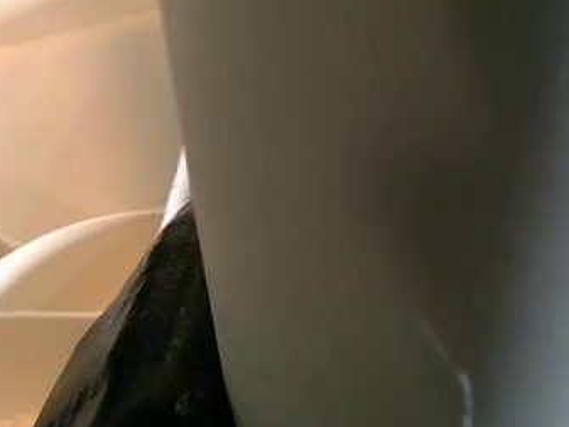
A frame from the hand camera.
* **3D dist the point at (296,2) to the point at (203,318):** 32 millimetres
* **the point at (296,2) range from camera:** 45 millimetres
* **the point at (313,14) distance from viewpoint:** 45 millimetres
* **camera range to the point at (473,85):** 44 millimetres
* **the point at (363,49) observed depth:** 45 millimetres
